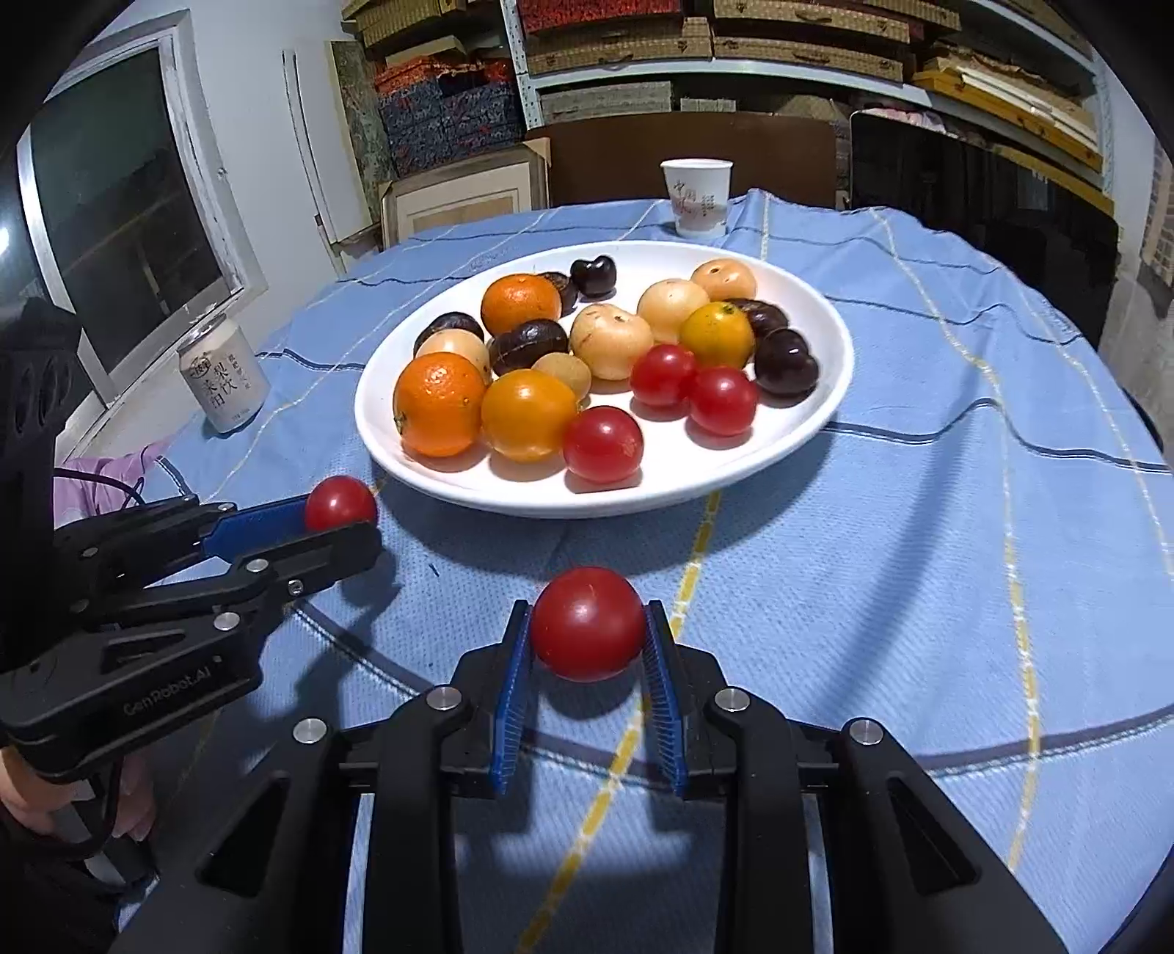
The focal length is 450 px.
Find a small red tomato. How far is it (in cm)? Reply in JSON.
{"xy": [605, 439], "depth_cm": 15.8}
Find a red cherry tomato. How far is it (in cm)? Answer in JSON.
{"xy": [588, 614], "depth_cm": 10.9}
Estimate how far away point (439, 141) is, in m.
1.14
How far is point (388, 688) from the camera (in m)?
0.14
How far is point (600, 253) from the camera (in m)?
0.30
